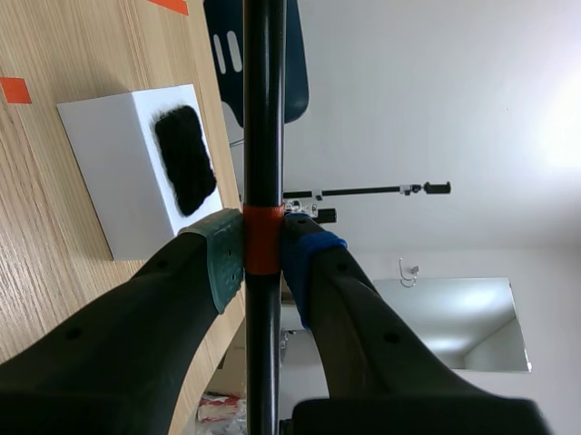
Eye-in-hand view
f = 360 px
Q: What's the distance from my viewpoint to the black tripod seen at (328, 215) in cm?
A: ~193.4 cm
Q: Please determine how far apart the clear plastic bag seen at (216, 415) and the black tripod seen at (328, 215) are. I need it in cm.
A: ~123.3 cm
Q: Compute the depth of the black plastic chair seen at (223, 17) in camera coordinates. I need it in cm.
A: ~93.4 cm
